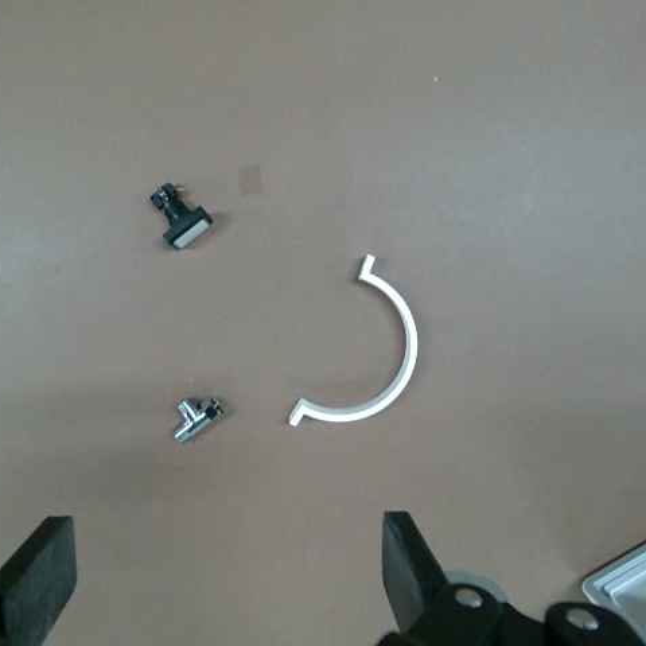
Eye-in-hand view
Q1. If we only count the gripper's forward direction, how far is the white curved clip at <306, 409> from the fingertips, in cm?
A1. 37

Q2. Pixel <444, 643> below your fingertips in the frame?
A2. yes

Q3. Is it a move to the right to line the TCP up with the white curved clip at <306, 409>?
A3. yes

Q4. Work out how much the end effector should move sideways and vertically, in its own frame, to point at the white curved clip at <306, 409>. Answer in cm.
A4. 5 to the right, then 5 down

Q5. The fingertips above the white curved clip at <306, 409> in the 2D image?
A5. no

